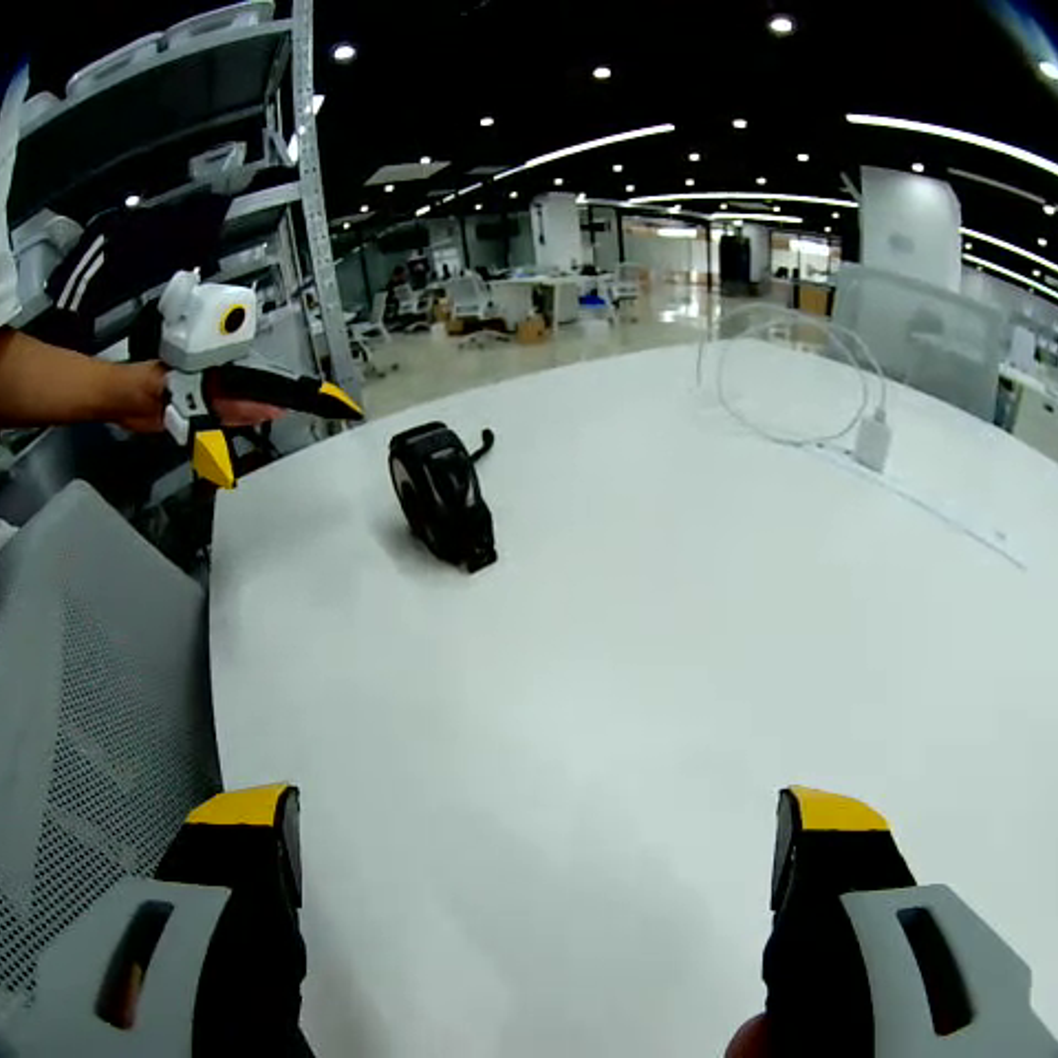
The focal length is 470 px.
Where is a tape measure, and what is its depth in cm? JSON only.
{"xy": [441, 490], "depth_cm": 29.4}
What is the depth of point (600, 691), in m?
0.225
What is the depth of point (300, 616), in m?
0.289
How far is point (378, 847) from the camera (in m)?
0.163
